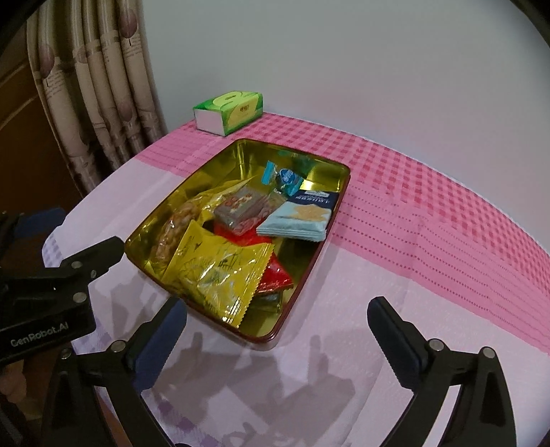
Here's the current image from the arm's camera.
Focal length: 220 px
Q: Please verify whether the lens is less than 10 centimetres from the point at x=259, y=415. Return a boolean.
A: false
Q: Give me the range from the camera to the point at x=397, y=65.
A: 28.9 centimetres
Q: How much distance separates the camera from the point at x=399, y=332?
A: 6.9 centimetres
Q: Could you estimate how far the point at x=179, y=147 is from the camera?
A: 41.0 centimetres
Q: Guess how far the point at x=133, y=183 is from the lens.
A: 33.8 centimetres
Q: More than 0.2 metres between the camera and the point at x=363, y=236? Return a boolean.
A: true
